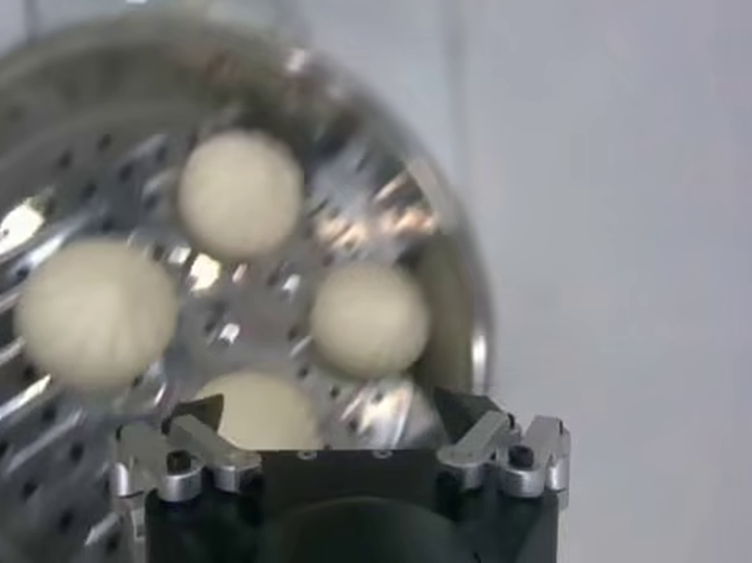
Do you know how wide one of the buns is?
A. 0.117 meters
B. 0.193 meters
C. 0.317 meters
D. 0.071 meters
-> D.
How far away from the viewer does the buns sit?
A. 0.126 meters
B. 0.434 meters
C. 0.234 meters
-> C.
